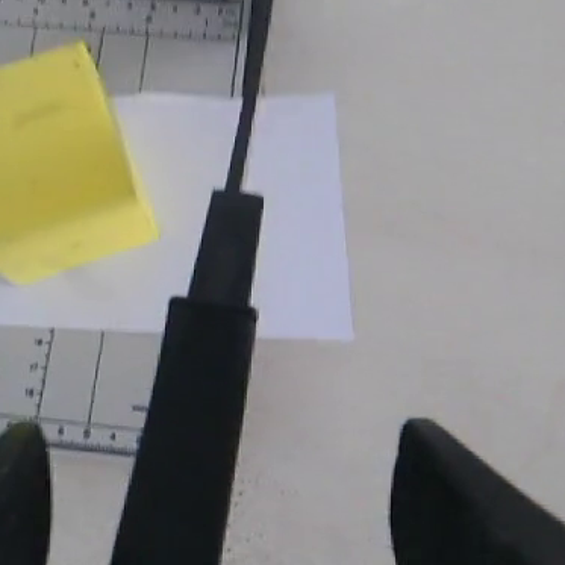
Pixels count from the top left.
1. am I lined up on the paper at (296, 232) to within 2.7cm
No.
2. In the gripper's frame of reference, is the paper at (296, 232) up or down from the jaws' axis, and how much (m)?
down by 0.028
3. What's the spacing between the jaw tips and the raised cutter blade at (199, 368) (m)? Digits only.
0.025
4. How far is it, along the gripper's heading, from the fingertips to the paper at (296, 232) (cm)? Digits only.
22.1
